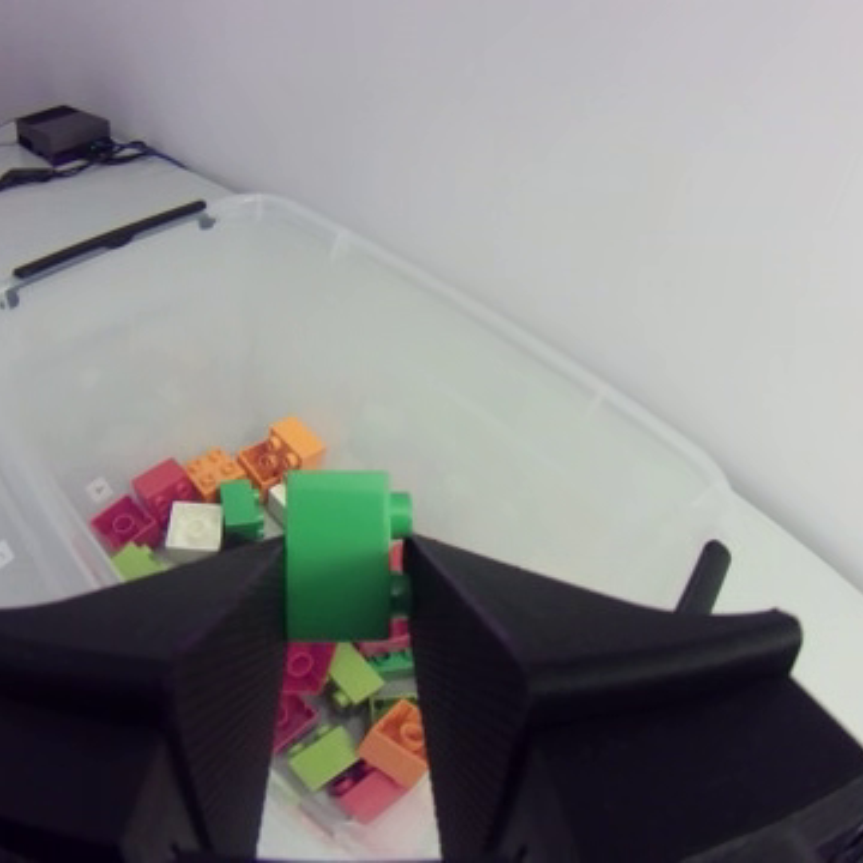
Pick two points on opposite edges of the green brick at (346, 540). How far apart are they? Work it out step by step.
True span ≈ 3.3 cm
Endpoints: (346, 471), (346, 643)
Apparent span = 643 - 471 = 172 px
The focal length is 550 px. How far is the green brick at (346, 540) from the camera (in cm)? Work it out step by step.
Distance = focal length * true span / apparent span = 550 * 3.3 / 172 = 10.6 cm
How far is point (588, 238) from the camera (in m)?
0.42
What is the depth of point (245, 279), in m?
0.30
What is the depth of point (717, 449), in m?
0.42
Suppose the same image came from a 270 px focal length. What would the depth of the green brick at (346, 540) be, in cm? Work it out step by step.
Distance = focal length * true span / apparent span = 270 * 3.3 / 172 = 5.2 cm
